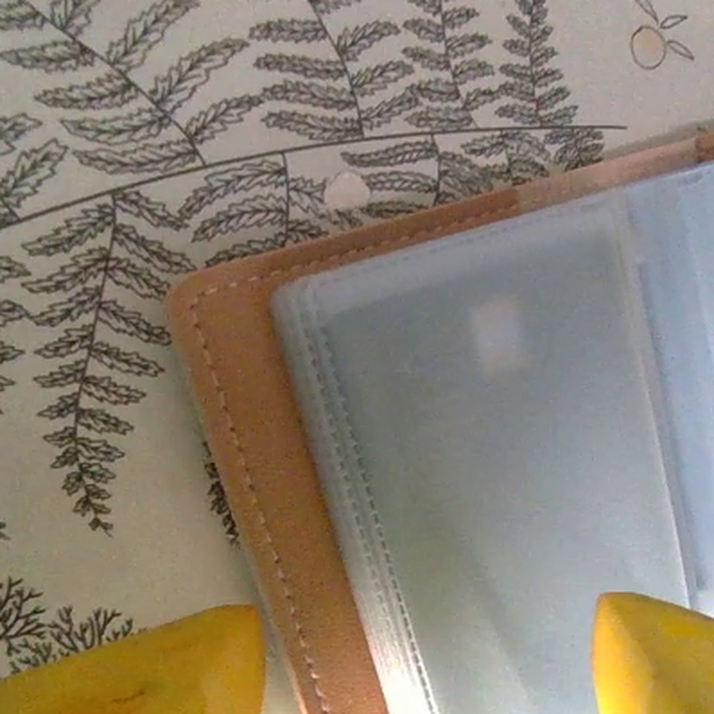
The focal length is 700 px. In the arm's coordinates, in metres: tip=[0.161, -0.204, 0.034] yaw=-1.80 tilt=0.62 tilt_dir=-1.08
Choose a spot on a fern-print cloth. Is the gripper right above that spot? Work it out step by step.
Fern-print cloth: at (76, 126)
Where the gripper would land: (396, 608)
Gap right in the image ≈ -0.039 m
Gap up in the image ≈ 0.069 m
Image right, in the arm's axes = (cos(yaw), sin(yaw)) = (cos(-1.80), sin(-1.80)) = (-0.227, -0.974)
Image up, in the arm's axes = (-sin(yaw), cos(yaw)) = (0.974, -0.227)
Move = gap right × image right + gap up × image up = -0.039 × (-0.227, -0.974) + 0.069 × (0.974, -0.227) = (0.076, 0.022) m
Goal = tip + move = (0.161, -0.204) + (0.076, 0.022) = (0.237, -0.182) m
Distance to move = √(0.076² + 0.022²) = 0.079 m
Lined up (within 0.02 m)? 0.079 ≥ 0.02, so no
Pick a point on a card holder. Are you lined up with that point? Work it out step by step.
Card holder: at (621, 390)
Where the gripper would land: (396, 608)
Gap right in the image ≈ 0.041 m
Gap up in the image ≈ 0.030 m
Image right, in the arm's axes = (cos(yaw), sin(yaw)) = (cos(-1.80), sin(-1.80)) = (-0.227, -0.974)
Image up, in the arm's axes = (-sin(yaw), cos(yaw)) = (0.974, -0.227)
Move = gap right × image right + gap up × image up = 0.041 × (-0.227, -0.974) + 0.030 × (0.974, -0.227) = (0.020, -0.047) m
Goal = tip + move = (0.161, -0.204) + (0.020, -0.047) = (0.181, -0.251) m
Distance to move = √(0.020² + (-0.047)²) = 0.051 m
Lined up (within 0.02 m)? 0.051 ≥ 0.02, so no
